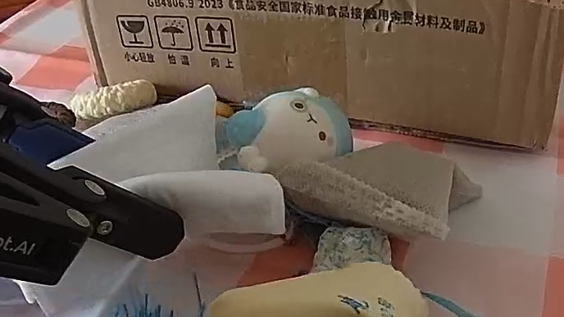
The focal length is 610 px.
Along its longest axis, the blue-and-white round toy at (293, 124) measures 5.0cm.
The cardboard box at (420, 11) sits 24.7cm from the camera.
